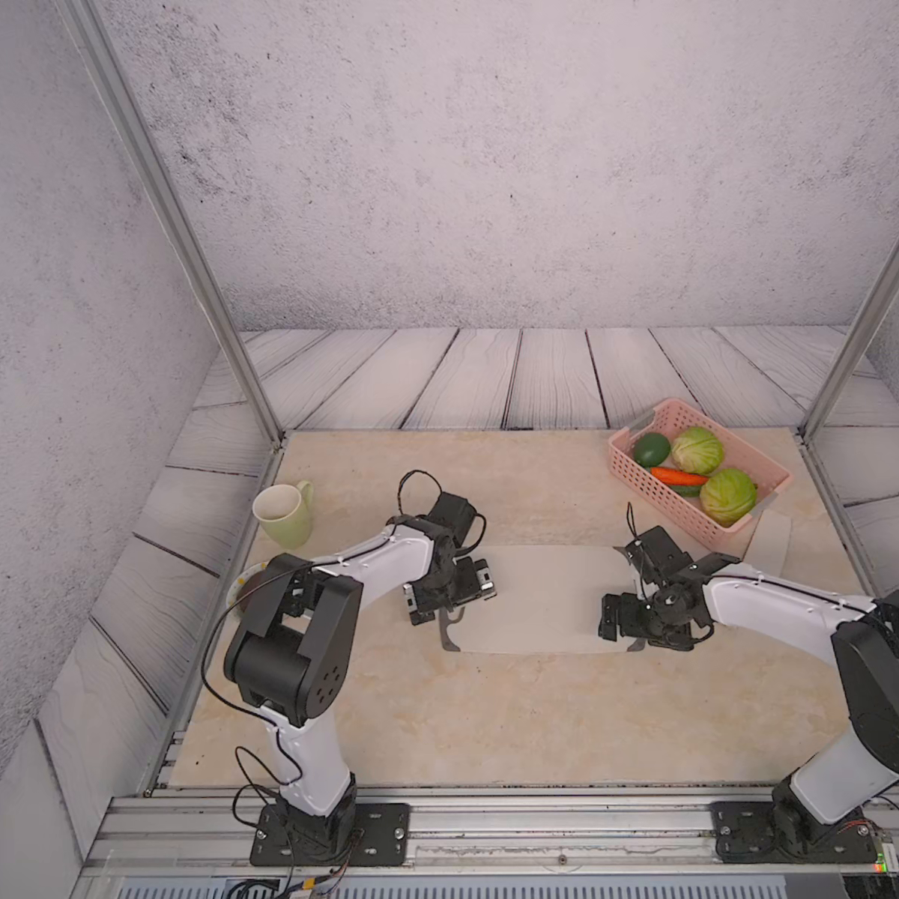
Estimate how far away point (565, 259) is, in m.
0.978
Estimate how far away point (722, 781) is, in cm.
79.8
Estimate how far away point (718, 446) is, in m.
1.126
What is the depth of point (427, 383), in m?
1.178
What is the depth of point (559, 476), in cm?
115.9
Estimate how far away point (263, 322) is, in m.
1.065
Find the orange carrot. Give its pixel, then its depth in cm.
(673, 477), 112.2 cm
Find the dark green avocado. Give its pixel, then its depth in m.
(651, 449), 1.150 m
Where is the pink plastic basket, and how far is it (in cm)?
(673, 416), 120.1 cm
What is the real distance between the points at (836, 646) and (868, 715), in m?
0.063
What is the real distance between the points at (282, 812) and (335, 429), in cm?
80.0
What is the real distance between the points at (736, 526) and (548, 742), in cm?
47.5
